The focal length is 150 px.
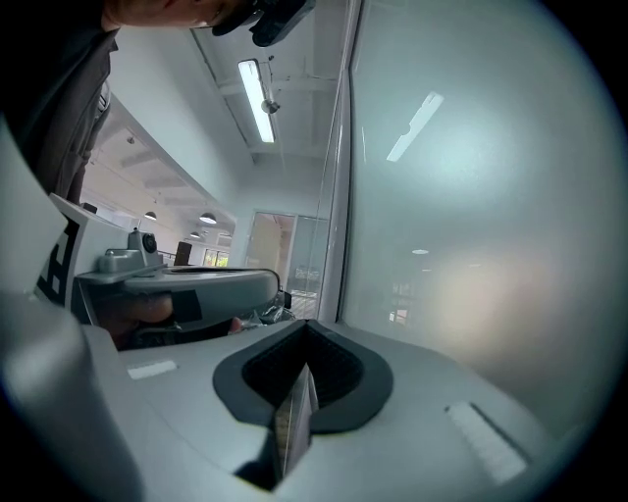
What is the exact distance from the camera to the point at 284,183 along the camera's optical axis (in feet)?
10.979

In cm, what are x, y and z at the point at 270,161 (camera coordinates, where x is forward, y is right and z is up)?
(334.0, -99.0, 220.2)

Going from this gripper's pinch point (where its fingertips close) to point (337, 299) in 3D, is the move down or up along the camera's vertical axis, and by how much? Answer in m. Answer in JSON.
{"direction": "down", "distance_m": 0.053}

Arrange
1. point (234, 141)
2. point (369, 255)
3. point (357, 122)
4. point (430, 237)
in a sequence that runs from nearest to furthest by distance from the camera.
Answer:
point (430, 237) → point (369, 255) → point (357, 122) → point (234, 141)

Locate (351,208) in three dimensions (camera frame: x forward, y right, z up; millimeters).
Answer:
(343, 101, 98)

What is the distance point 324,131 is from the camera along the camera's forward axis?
96.34 inches

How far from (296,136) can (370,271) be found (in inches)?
133.27

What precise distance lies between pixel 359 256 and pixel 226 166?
3.332m

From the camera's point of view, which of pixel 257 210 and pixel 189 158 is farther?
pixel 257 210

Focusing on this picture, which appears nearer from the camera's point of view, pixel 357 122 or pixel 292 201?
pixel 357 122

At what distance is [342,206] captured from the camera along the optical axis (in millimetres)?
339

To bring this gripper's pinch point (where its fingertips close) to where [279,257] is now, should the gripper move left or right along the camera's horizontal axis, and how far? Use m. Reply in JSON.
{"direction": "left", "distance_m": 0.718}

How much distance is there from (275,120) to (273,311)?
10.479 ft

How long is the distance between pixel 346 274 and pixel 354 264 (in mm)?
32

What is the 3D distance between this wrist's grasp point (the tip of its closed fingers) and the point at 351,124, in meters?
0.591

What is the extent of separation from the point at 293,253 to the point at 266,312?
181.9cm

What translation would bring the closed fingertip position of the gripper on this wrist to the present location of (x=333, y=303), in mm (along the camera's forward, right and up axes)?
(188, 55, -61)

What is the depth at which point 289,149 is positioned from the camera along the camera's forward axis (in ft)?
9.877

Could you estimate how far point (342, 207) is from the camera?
33.8 cm

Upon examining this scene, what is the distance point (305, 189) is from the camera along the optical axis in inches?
132.12

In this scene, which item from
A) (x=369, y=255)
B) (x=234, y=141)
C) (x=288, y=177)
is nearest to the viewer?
(x=369, y=255)

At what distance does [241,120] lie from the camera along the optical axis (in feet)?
7.078

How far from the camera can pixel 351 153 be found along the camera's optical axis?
38.1cm

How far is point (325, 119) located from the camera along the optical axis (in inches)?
84.94

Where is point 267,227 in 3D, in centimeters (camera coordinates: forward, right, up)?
(344.3, -101.3, 50.0)

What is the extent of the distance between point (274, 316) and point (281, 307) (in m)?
0.179

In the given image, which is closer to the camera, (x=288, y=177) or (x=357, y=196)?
(x=357, y=196)
